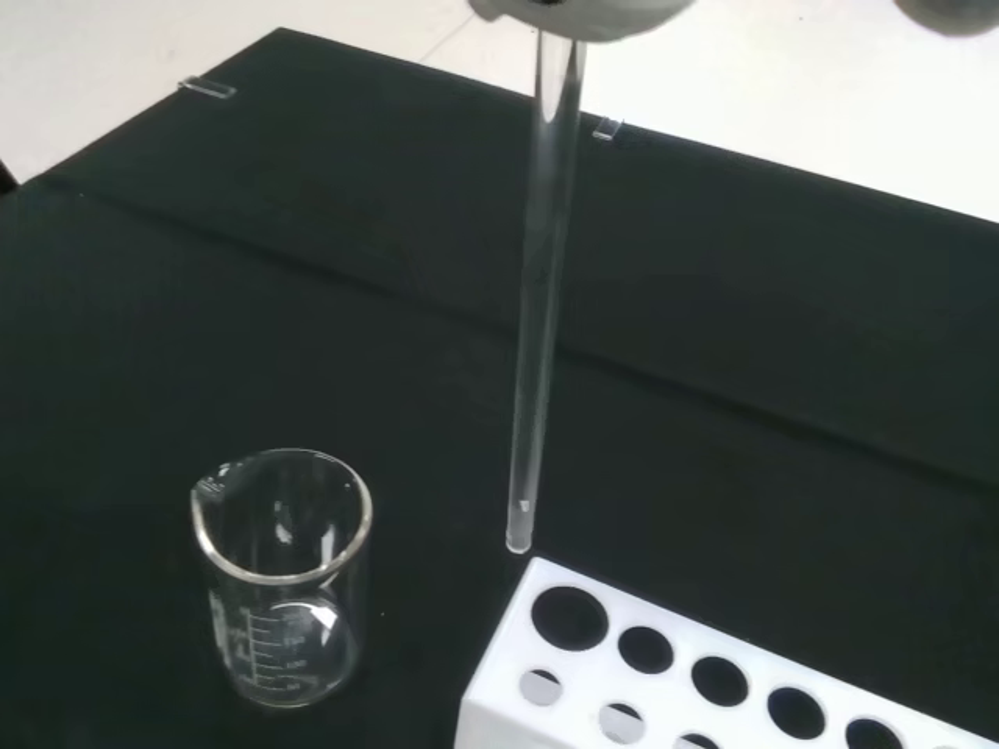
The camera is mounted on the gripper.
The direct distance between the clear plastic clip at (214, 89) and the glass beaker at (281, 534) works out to 0.532 m.
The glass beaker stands 0.094 m high.
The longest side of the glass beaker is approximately 0.110 m.
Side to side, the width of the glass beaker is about 0.060 m.
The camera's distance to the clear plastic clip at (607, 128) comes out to 0.849 m.
